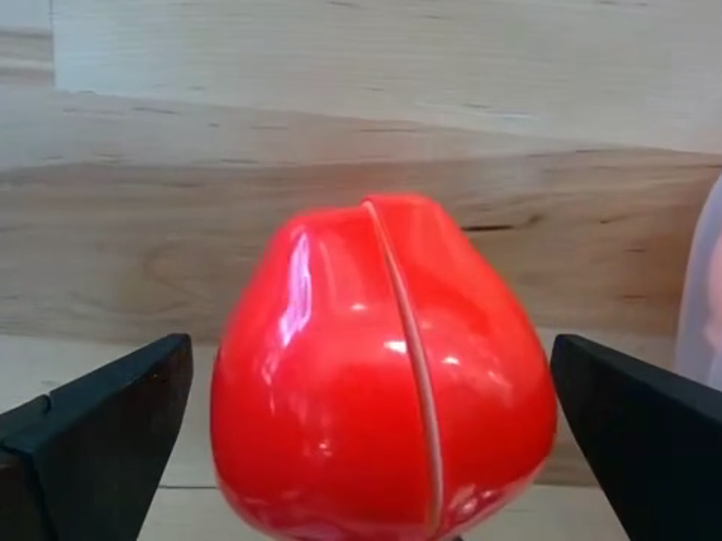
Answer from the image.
Q1. 6.4 inches: is pixel (658, 248) farther than that from the camera?
A1. no

Q2. Camera distance of pixel (418, 131)?
A2. 4.2 inches

Q3. Which one is more in the foreground, pixel (80, 44) or pixel (606, 272)?
A3. pixel (80, 44)

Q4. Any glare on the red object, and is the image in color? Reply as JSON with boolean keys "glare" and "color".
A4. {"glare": true, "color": true}

Q5. Estimate how far from the lens the shiny red fruit at (379, 374) is.
A5. 2.9 inches

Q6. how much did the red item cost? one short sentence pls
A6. The photo can't tell me what it cost.

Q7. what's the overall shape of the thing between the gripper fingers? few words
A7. rounded, narrower at the top

